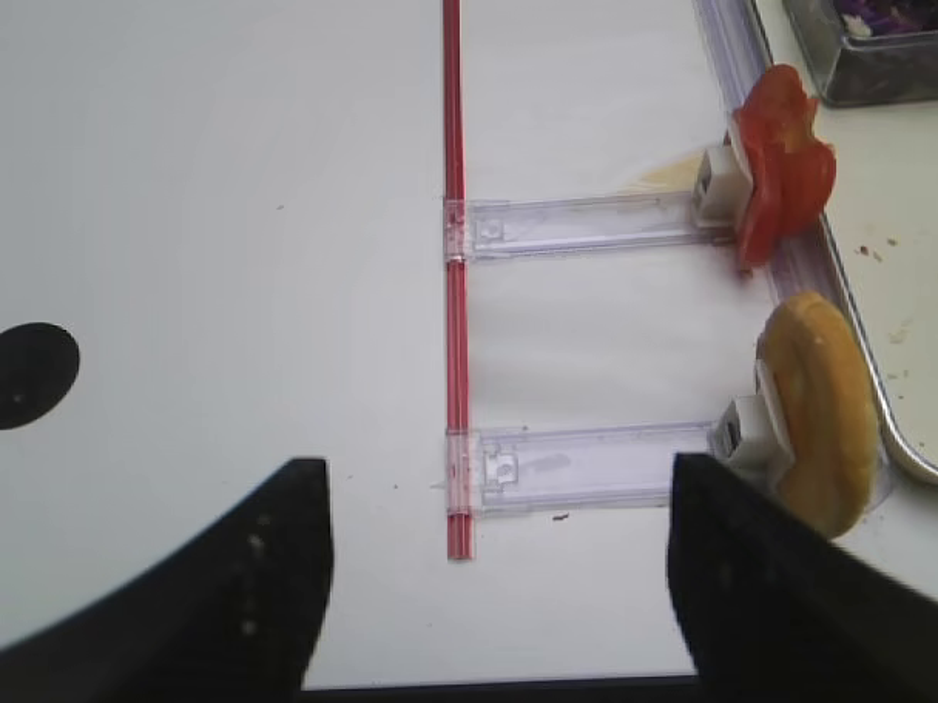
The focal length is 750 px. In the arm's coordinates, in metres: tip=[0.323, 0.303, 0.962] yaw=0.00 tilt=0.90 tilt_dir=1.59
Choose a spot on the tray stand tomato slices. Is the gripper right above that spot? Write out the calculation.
Tray stand tomato slices: at (779, 164)
Going straight down, the gripper lands at: (508, 668)
Error right in the image ≈ 0.135 m
Error up in the image ≈ 0.217 m
Image right, in the arm's axes = (cos(yaw), sin(yaw)) = (cos(0.00), sin(0.00)) = (1.000, 0.000)
Image up, in the arm's axes = (-sin(yaw), cos(yaw)) = (0.000, 1.000)
Move = error right × image right + error up × image up = 0.135 × (1.000, 0.000) + 0.217 × (0.000, 1.000) = (0.135, 0.217) m
New position = tip + move = (0.323, 0.303) + (0.135, 0.217) = (0.458, 0.520) m
Distance to move = √(0.135² + 0.217²) = 0.256 m
Lined up (within 0.02 m)? 0.256 ≥ 0.02, so no
